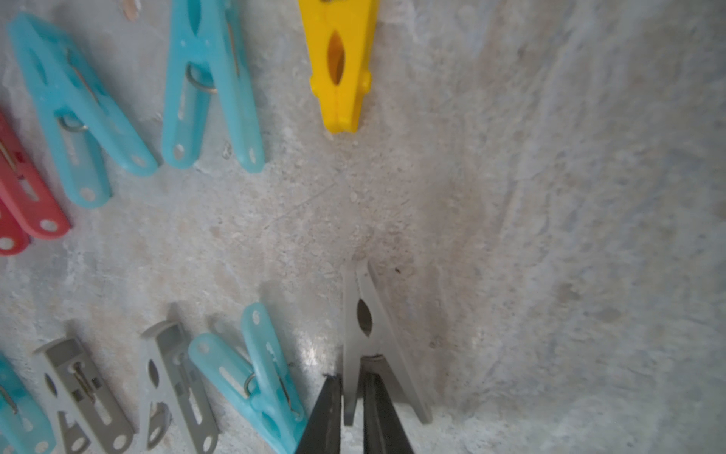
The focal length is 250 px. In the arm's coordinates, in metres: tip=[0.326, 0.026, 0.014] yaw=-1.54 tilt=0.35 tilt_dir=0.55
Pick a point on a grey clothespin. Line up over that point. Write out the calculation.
Grey clothespin: at (365, 314)
Spot straight below the gripper: (354, 384)
Error right in the image ~ 0.004 m
Error up in the image ~ 0.028 m
Image right, in the arm's axes = (cos(yaw), sin(yaw)) = (cos(-1.54), sin(-1.54)) = (0.031, -1.000)
Image up, in the arm's axes = (-sin(yaw), cos(yaw)) = (1.000, 0.031)
Move = error right * image right + error up * image up = 0.004 * (0.031, -1.000) + 0.028 * (1.000, 0.031) = (0.028, -0.003) m
Target = tip + move = (0.326, 0.026) + (0.028, -0.003) = (0.354, 0.023) m
Length of the move = sqrt(0.028**2 + (-0.003)**2) = 0.028 m
Lined up before moving (within 0.02 m)? 0.028 >= 0.02, so no
